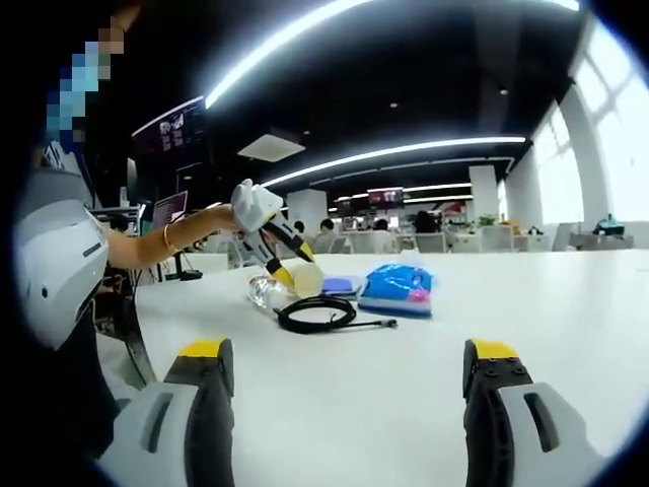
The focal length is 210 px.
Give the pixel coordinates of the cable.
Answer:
[319,314]

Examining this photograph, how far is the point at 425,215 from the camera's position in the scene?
292.6 centimetres

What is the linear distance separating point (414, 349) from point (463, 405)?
0.105 m

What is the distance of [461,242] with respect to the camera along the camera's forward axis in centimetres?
290.2

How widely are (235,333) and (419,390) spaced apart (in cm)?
25.8

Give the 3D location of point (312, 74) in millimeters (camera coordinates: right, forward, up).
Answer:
(-391, 2054, 2155)

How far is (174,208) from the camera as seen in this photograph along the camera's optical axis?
81.1 centimetres

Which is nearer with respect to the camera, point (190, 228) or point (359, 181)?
point (190, 228)

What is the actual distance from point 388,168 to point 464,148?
2.072 meters

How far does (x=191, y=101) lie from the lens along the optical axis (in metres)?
0.639

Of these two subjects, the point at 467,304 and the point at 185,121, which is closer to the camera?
the point at 467,304

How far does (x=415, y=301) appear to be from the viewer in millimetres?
309

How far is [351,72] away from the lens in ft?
6.755

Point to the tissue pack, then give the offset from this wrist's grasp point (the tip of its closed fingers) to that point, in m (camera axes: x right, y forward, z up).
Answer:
(398,289), offset (0.075, 0.205, -0.015)

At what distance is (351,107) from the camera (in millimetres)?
2905

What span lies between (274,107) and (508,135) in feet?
14.962

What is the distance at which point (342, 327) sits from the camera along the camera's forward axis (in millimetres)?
285

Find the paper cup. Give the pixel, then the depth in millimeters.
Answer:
(308,280), 412 millimeters

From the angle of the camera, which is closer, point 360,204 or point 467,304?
point 467,304

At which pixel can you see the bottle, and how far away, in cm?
[263, 292], 37.4 cm

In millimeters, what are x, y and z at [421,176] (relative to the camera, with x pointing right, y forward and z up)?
(2102, 5369, 1897)
